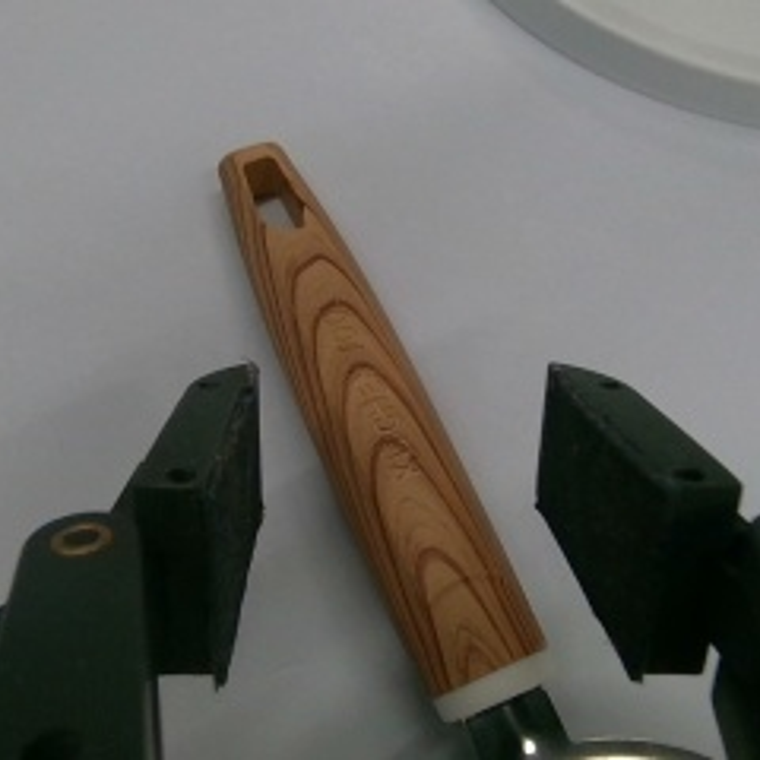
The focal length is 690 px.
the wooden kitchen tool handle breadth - 2.0 cm
